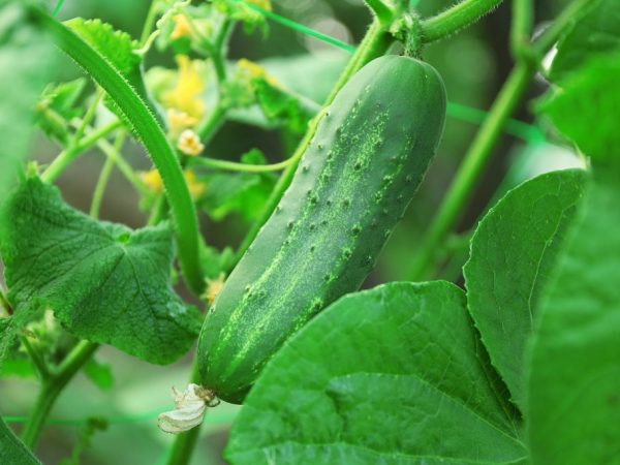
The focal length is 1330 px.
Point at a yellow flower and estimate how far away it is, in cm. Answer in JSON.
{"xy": [187, 90], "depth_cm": 56.7}
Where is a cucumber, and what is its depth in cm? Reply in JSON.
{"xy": [326, 219], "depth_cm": 41.8}
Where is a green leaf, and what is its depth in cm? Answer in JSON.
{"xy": [518, 265], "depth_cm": 41.9}
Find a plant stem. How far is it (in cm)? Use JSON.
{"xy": [146, 137], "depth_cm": 43.4}
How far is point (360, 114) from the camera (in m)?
0.423
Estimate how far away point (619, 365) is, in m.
0.326
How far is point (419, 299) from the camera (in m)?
0.394
